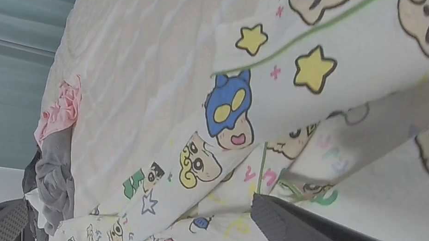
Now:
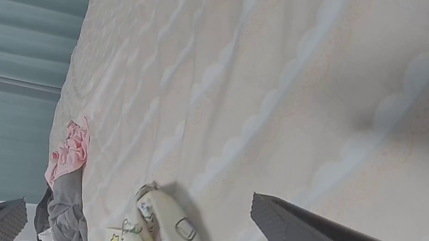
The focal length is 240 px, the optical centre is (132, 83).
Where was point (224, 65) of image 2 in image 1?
[229, 3]
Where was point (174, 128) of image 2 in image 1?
[171, 73]
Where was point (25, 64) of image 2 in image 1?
[20, 26]
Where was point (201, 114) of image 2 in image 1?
[202, 55]
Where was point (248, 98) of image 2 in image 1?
hidden
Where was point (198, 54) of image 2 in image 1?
out of view
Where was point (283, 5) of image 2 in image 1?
out of view
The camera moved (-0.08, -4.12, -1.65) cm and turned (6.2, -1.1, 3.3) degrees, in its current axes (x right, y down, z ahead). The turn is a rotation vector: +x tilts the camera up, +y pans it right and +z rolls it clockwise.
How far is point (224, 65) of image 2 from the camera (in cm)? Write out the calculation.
Same point in image 1: (229, 3)
Lens distortion: too large to triangulate
Depth ≈ 23.8 cm
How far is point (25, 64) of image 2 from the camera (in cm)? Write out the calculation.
Same point in image 1: (20, 26)
Lens distortion: too large to triangulate
Depth ≈ 161.0 cm
